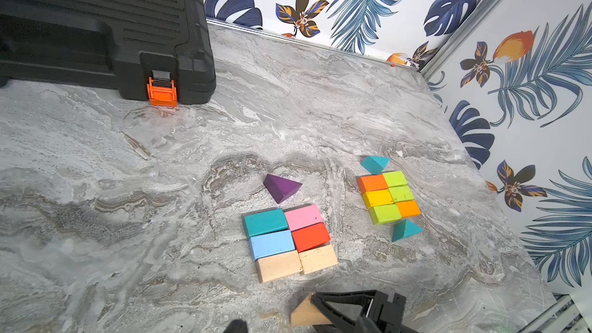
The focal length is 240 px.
Distance of the plain wood triangle located at <306, 314> from the gripper fingertips? [inches] Number only.
8.7
